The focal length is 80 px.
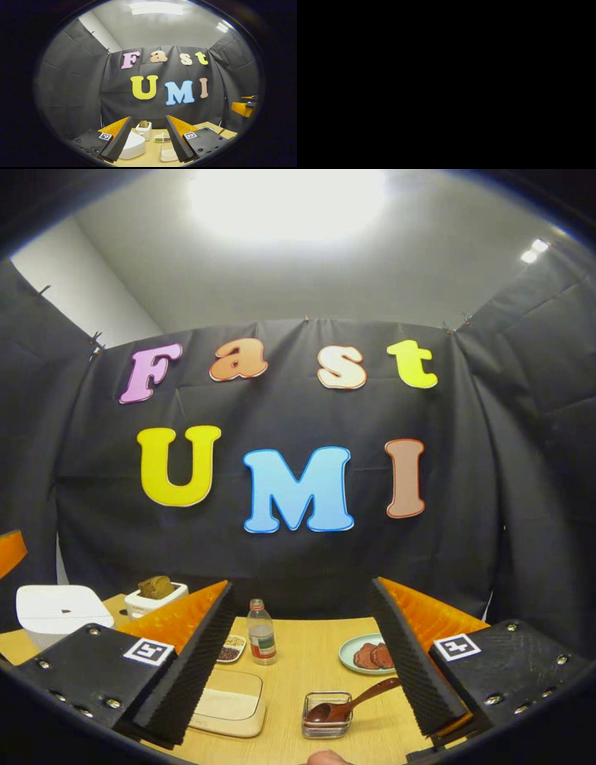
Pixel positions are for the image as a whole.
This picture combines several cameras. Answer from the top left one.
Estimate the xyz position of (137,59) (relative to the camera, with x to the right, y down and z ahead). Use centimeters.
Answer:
(-17.2, -44.6, 109.0)

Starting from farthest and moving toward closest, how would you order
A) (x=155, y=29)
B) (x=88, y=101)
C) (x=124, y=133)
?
(x=155, y=29) > (x=88, y=101) > (x=124, y=133)

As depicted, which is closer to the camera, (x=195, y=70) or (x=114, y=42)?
(x=195, y=70)

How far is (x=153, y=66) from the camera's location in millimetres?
987

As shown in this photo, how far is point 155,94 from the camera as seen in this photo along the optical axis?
880 mm

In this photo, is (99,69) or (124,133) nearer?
(124,133)

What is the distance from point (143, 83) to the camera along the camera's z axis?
3.126 feet

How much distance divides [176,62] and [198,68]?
327mm

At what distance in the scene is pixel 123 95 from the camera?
3.086 ft

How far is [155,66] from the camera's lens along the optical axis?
984 mm

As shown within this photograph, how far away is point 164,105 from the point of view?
83.3cm

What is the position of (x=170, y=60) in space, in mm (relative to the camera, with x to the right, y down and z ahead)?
(307, -384, 955)

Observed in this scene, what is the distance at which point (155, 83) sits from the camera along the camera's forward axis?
91.2 centimetres

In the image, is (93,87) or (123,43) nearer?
(93,87)

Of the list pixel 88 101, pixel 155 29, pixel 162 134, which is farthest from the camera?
pixel 155 29

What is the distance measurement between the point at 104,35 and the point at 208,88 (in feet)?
9.67

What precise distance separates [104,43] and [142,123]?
244.4 centimetres

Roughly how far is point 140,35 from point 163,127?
2.89 meters

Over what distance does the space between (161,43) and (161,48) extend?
5.306 ft

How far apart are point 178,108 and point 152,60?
819 millimetres

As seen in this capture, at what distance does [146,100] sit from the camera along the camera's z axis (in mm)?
882

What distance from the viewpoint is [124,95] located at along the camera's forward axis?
3.086 ft

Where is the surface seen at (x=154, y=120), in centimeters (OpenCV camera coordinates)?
(6.9, 49.9, 80.9)
